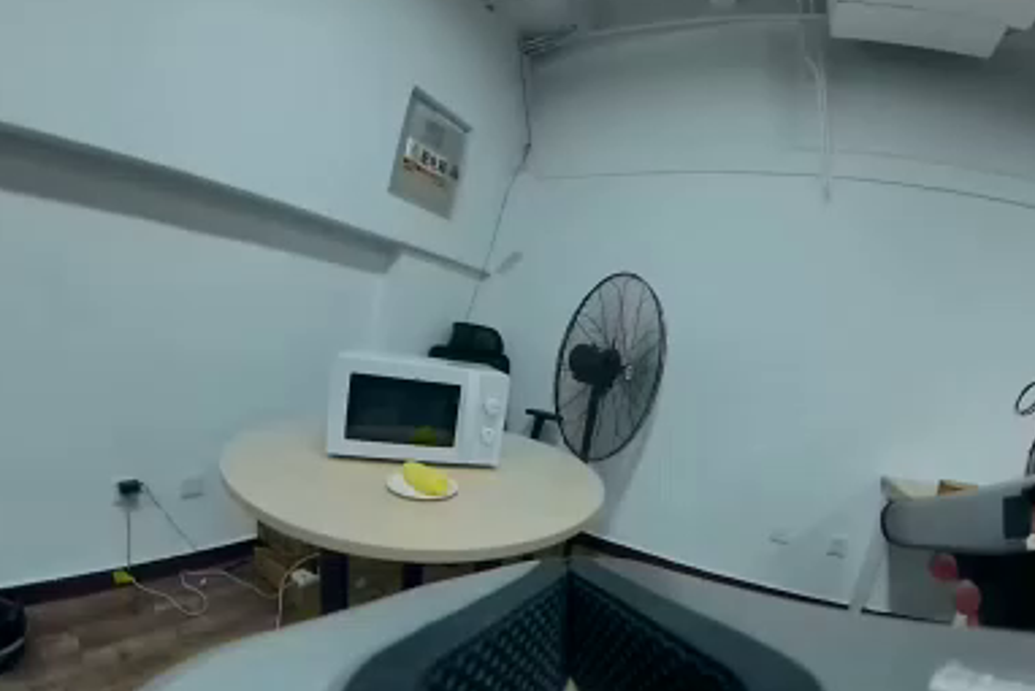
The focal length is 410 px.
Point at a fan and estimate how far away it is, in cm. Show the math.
Location: (613, 345)
Edge pixels: (561, 346), (656, 388)
Span in the image = √((656 - 561)² + (388 - 346)²) = 104 px
Real span ≈ 43.4 cm
Depth = focal length × real span / span in the image = 410 × 43.4 / 104 = 171.1 cm
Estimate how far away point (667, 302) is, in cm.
202.8
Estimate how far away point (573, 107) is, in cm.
229.7
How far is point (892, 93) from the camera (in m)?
1.496
